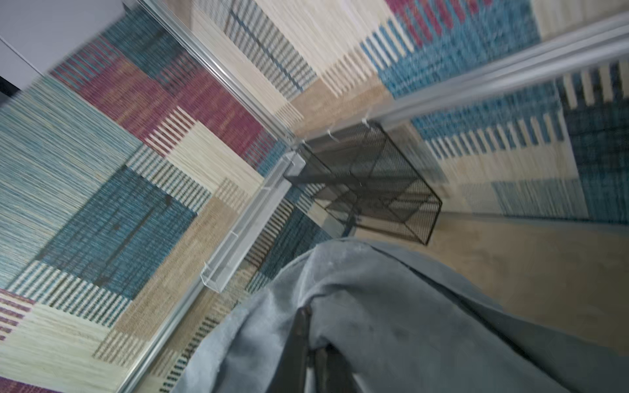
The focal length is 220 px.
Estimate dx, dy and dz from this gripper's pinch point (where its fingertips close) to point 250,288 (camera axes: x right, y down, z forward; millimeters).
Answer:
(-204, 248, 652)

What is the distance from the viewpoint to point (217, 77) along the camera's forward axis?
68.4 centimetres

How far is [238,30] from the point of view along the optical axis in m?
0.511

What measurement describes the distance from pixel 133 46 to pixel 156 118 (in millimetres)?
177

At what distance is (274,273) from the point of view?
791 mm

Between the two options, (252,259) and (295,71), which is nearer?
(295,71)

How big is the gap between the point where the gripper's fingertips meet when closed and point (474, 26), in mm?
397

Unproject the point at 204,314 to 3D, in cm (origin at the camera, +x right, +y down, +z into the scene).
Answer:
(-32.4, 34.5, 67.4)

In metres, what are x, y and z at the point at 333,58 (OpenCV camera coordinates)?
(0.045, -0.256, 0.445)

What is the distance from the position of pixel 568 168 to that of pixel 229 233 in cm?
77.1

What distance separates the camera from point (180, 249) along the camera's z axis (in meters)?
0.636

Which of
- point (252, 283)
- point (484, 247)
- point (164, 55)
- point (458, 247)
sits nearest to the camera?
point (484, 247)

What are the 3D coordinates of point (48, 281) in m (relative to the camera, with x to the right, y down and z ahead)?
(-0.592, 0.185, 0.497)

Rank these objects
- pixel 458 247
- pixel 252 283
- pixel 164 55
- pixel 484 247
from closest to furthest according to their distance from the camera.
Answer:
pixel 484 247 < pixel 458 247 < pixel 164 55 < pixel 252 283

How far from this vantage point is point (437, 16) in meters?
0.306

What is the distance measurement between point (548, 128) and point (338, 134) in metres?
0.373

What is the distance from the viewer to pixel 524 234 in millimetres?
482

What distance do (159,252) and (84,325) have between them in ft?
0.684

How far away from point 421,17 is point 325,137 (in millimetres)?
322

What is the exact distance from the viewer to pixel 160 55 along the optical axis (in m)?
0.609

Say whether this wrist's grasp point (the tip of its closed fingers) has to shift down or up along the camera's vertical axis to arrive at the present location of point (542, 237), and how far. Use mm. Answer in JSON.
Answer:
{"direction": "down", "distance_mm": 33}

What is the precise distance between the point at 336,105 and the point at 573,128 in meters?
0.416

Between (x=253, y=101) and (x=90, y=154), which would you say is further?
(x=253, y=101)

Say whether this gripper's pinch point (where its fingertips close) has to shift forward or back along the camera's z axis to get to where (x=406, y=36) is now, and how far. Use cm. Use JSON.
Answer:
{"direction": "forward", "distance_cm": 25.1}

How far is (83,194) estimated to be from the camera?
1.726 ft

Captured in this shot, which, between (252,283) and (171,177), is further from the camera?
(252,283)

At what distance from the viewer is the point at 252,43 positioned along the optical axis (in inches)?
20.47
